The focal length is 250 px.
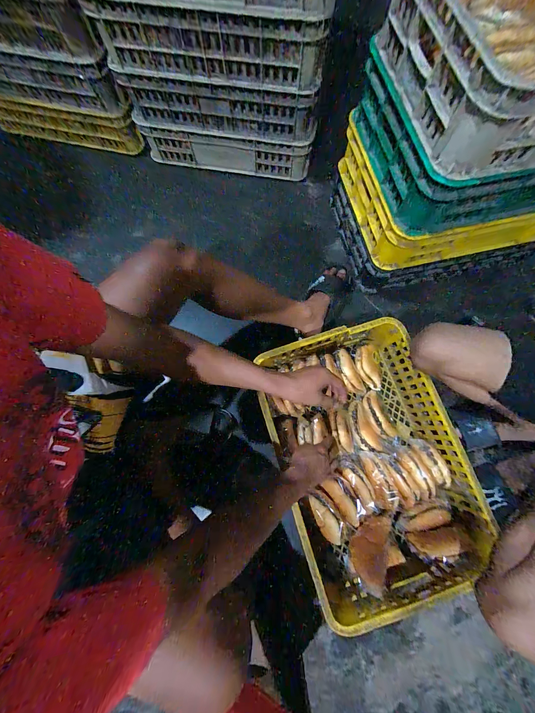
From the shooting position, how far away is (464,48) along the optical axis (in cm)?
36.8

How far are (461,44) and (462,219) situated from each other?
0.280 m

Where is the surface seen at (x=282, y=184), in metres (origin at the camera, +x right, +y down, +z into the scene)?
(0.057, -0.665, 0.971)

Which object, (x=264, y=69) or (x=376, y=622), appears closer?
(x=376, y=622)

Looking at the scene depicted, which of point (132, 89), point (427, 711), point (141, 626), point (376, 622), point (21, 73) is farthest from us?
point (132, 89)

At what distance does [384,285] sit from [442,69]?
48.5 cm

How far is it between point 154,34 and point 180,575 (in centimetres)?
132.2

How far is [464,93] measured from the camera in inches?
14.90

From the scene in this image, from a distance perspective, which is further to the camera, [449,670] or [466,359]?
[449,670]

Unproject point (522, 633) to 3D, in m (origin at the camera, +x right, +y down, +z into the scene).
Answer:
(0.457, 0.497, 0.450)

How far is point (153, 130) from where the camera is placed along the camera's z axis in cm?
93.0

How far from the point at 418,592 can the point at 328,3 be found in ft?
4.206

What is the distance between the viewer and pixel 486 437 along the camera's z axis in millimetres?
665

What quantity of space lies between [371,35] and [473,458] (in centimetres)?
104.0

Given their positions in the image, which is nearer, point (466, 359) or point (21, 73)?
point (21, 73)

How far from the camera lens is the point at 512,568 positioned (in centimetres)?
50.9

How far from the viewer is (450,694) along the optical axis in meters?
0.593

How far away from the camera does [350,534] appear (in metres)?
0.620

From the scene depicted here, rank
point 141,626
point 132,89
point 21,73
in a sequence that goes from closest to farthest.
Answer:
point 21,73 → point 141,626 → point 132,89

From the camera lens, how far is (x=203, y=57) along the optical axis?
2.372ft

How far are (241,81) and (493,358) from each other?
1007mm

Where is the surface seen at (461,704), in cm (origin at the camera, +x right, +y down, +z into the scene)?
(45.2, 81.1, 58.5)

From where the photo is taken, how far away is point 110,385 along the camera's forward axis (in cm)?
46.0
